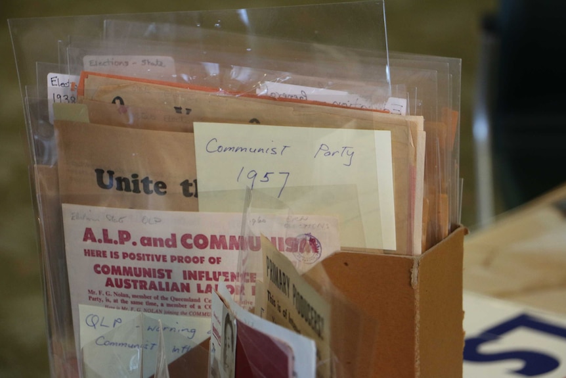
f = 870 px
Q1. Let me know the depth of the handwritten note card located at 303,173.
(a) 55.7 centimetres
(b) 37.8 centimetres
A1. a

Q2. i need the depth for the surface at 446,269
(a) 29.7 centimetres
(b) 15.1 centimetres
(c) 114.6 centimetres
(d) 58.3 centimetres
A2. d

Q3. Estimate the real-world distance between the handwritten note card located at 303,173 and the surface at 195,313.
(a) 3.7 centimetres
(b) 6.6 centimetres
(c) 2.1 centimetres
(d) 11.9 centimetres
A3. d

